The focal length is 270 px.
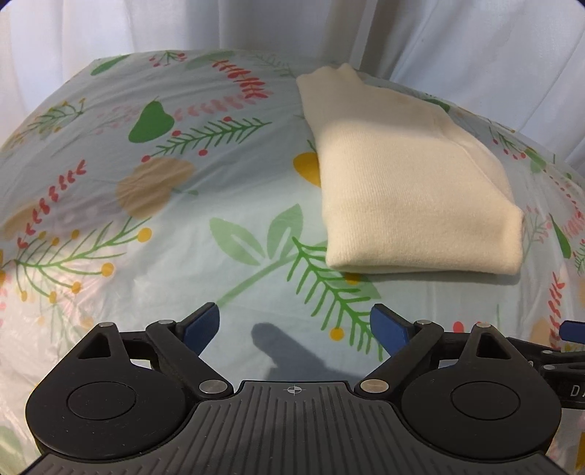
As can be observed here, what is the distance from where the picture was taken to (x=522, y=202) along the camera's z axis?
28.4cm

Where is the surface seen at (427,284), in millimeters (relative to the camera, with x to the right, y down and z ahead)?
(112, 36, 209)

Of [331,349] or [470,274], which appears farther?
[470,274]

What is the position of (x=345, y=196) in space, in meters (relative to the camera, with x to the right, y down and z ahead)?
(0.038, -0.032, 0.194)

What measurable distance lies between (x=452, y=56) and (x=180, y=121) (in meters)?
0.473

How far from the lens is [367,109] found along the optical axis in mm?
275

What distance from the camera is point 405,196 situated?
193 mm

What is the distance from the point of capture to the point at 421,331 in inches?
3.51

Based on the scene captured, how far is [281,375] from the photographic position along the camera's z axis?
6.52 inches

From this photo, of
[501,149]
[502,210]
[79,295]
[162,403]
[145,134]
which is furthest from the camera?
[501,149]

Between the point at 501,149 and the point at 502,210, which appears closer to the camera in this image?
the point at 502,210

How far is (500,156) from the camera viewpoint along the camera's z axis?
33.4 cm

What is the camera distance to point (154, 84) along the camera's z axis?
319mm

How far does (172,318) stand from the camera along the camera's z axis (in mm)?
175

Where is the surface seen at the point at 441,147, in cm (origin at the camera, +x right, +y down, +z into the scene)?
(14.9, -9.5, 23.6)

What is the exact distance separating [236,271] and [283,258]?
3.8 cm

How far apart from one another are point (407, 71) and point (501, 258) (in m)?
0.396

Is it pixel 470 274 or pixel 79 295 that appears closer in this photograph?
pixel 79 295

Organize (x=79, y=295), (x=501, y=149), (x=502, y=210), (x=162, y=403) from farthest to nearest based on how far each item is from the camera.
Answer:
(x=501, y=149) > (x=502, y=210) > (x=79, y=295) > (x=162, y=403)

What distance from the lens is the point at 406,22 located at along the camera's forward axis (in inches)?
12.67

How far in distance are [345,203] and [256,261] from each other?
3.09 inches

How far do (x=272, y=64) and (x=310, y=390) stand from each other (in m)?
0.436

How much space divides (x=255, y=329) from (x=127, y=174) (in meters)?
0.200
